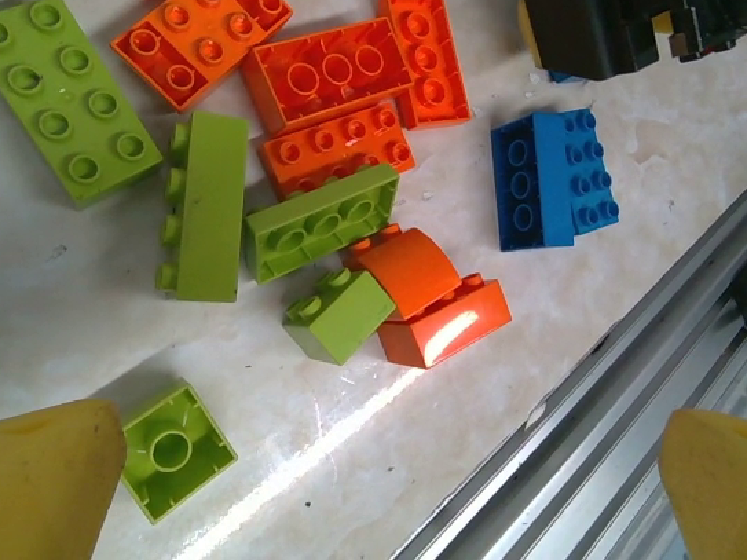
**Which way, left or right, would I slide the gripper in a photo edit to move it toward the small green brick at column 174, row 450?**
left

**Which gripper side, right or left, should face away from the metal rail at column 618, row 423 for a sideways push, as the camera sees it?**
left

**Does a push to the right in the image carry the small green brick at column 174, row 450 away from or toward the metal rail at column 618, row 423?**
toward

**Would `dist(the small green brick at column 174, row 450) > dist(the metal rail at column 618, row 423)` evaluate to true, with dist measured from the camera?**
no

